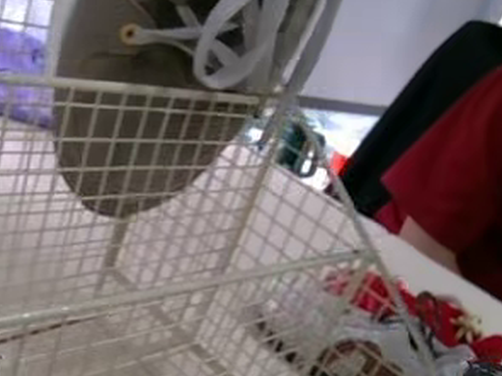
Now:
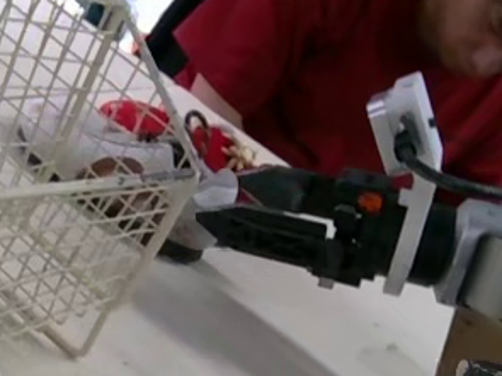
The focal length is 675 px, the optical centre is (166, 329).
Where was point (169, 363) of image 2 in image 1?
out of view
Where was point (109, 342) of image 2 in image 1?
out of view
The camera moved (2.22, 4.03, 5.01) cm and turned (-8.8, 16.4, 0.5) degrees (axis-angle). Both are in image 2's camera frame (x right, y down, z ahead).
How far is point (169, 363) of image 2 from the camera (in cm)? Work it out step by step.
Match in image 1: out of view, so can't triangulate
Depth ≈ 34.5 cm
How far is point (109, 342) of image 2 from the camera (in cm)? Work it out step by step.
Match in image 1: out of view, so can't triangulate
Depth ≈ 33.4 cm
